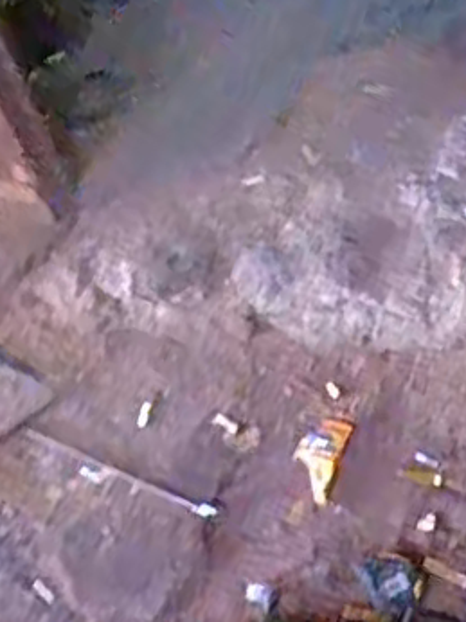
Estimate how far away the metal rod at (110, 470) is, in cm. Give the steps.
Opposite edges: (25, 436), (215, 516)
Actual span ≈ 26.8 cm
Span in the image = sqrt((215 - 25)^2 + (516 - 436)^2) = 206 px
Focal length ≈ 1060 px
Depth = focal length * actual span / span in the image = 1060 * 26.8 / 206 = 137.9 cm
